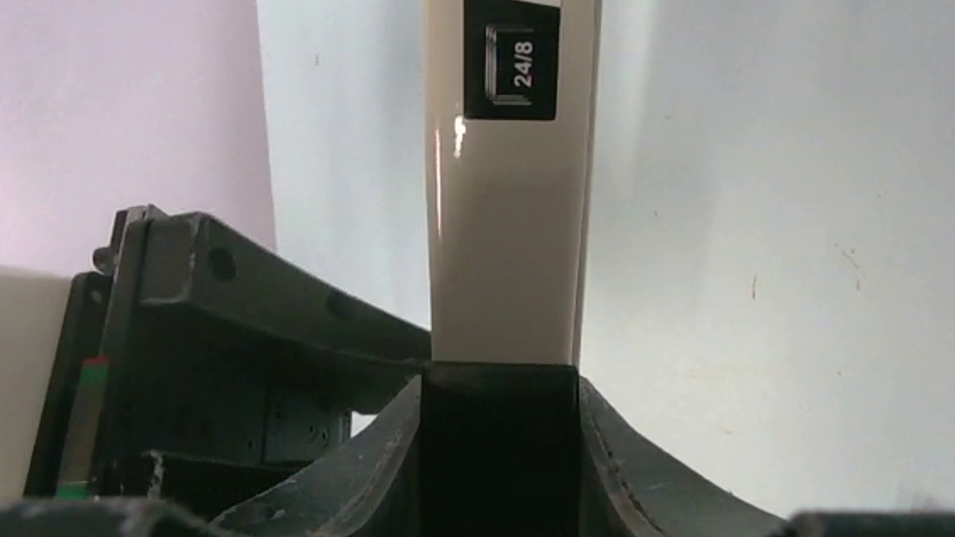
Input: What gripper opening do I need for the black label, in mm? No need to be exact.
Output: Somewhere near 15 millimeters.
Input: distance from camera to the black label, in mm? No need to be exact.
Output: Roughly 107 millimeters from the viewpoint.
